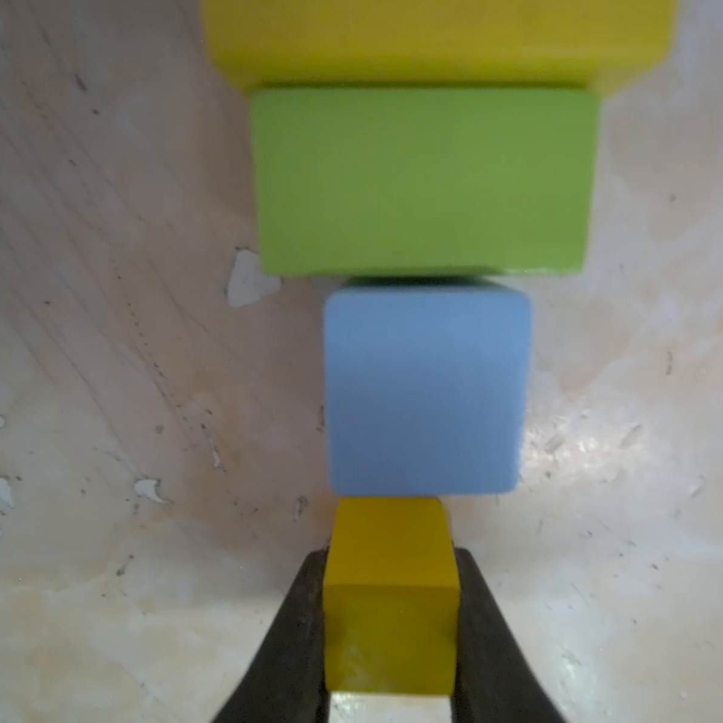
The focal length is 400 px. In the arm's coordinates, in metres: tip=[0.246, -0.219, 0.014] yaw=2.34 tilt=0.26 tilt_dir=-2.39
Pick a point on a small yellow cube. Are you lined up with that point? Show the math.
Small yellow cube: at (390, 582)
Spot straight below the gripper: (382, 574)
Error right in the picture ≈ 0.001 m
Error up in the picture ≈ 0.017 m
Picture right, in the arm's axes = (cos(yaw), sin(yaw)) = (cos(2.34), sin(2.34)) = (-0.696, 0.718)
Picture up, in the arm's axes = (-sin(yaw), cos(yaw)) = (-0.718, -0.696)
Move = error right × picture right + error up × picture up = 0.001 × (-0.696, 0.718) + 0.017 × (-0.718, -0.696) = (-0.013, -0.011) m
Goal = tip + move = (0.246, -0.219) + (-0.013, -0.011) = (0.233, -0.230) m
Length of the move = √((-0.013)² + (-0.011)²) = 0.017 m
Lined up (within 0.02 m)? 0.017 < 0.02, so yes
